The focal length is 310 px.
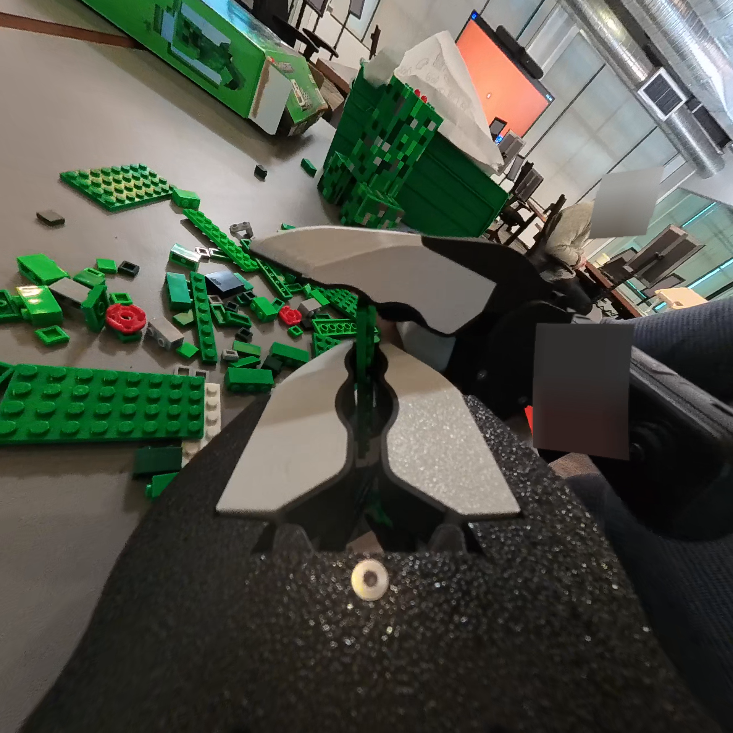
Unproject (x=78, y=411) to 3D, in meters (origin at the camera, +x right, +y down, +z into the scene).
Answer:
(-0.110, 0.017, 0.117)

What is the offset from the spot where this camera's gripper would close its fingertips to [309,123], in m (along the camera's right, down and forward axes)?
(-0.091, -0.375, 0.342)

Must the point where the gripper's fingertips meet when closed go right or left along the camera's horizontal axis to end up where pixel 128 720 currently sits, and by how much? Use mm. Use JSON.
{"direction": "left", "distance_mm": 29}

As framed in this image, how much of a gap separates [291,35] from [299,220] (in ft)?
6.60

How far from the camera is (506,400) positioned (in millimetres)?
161

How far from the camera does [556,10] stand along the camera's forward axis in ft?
14.25

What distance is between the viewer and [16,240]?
0.15 meters

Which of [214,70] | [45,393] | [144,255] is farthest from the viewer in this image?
[214,70]

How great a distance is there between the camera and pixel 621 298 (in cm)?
237.9

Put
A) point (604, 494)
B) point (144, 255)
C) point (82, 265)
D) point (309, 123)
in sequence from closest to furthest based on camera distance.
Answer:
point (82, 265), point (144, 255), point (604, 494), point (309, 123)

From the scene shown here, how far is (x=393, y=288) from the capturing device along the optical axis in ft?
0.36

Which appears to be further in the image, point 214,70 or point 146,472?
point 214,70

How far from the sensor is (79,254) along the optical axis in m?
0.17

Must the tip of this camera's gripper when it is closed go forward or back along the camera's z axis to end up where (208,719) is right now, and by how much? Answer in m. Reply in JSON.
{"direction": "back", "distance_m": 0.107}

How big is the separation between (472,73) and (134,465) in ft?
20.16

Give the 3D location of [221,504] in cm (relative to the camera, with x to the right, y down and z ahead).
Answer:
(-3.0, 2.9, 6.4)

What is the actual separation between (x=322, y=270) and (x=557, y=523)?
87mm

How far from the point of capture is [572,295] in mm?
2310

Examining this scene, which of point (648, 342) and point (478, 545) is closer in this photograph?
point (478, 545)

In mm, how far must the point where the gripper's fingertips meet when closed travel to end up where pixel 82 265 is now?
158

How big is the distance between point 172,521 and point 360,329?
7.8 centimetres

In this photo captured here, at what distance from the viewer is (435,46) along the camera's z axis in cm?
36.6

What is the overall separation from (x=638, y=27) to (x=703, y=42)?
0.89m

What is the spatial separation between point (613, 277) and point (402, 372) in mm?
2968

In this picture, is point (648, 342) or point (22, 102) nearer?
point (22, 102)

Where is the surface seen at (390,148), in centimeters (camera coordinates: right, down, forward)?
(2.7, -24.6, 34.6)

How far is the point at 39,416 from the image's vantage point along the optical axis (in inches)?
4.42
